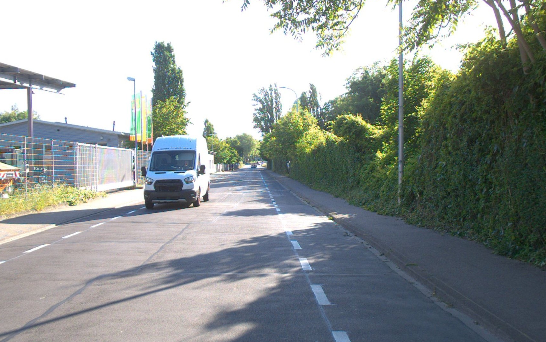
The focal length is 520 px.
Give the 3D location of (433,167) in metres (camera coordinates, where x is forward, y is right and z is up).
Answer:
(12.38, 3.85, 0.08)

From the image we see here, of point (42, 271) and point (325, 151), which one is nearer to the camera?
point (42, 271)

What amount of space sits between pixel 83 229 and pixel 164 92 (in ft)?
141

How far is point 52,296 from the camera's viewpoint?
631cm

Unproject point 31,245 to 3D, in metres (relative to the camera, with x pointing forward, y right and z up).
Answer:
(10.91, -5.13, -1.52)

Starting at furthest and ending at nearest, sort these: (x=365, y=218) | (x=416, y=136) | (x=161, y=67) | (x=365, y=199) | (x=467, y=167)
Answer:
(x=161, y=67), (x=365, y=199), (x=416, y=136), (x=365, y=218), (x=467, y=167)

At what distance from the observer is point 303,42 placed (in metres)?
9.30

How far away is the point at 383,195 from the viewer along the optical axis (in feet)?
56.9

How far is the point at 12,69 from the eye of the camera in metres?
20.3

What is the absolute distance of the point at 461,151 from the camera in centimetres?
1046

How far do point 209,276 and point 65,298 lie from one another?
200 cm

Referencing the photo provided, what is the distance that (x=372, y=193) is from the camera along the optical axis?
18.7m

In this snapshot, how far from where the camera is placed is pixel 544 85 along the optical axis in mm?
7595

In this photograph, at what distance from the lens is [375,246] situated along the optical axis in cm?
1013

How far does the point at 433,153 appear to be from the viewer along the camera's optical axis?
40.6 feet

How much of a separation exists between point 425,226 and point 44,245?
328 inches

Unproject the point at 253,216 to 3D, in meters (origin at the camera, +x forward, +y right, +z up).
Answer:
(16.09, -0.61, -1.35)

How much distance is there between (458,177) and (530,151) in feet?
8.46

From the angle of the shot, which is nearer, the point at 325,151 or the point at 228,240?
the point at 228,240

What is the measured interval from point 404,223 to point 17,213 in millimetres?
12400

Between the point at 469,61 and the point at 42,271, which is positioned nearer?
the point at 42,271

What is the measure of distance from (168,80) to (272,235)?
4601cm

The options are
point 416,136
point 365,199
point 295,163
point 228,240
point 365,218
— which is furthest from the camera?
point 295,163
